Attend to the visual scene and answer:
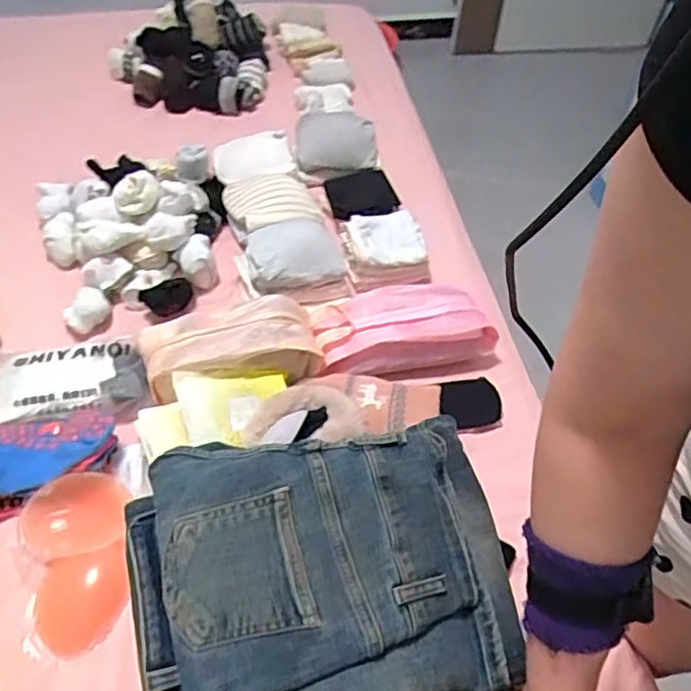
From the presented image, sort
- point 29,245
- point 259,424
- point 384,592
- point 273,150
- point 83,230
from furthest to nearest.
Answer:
point 29,245
point 273,150
point 83,230
point 259,424
point 384,592

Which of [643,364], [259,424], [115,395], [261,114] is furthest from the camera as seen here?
[261,114]

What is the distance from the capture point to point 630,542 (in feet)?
1.35

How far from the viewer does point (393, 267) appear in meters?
0.93

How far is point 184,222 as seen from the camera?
956mm

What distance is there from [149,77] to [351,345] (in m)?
0.76

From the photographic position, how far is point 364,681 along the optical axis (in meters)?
0.50

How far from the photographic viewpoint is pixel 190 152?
1.06m

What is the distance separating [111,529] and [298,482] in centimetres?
30.8

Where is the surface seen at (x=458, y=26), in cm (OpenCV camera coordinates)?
(37.5, -105.8, 214.1)

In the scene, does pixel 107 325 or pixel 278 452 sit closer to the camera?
pixel 278 452

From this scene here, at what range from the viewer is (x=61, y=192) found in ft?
3.39

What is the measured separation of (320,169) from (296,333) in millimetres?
381

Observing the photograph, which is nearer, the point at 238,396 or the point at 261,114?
the point at 238,396

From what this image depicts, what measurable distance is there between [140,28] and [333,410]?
922mm

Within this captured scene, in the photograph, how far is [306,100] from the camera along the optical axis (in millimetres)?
1187

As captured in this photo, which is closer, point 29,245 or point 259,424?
point 259,424

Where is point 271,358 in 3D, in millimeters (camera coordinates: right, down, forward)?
(-93, 17, 806)

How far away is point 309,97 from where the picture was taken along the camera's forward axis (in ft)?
3.94

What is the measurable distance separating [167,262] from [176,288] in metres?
0.06

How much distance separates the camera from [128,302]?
0.94m

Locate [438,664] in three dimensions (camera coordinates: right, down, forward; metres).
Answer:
(0.076, 0.260, 0.526)

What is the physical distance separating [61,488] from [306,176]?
61.1cm
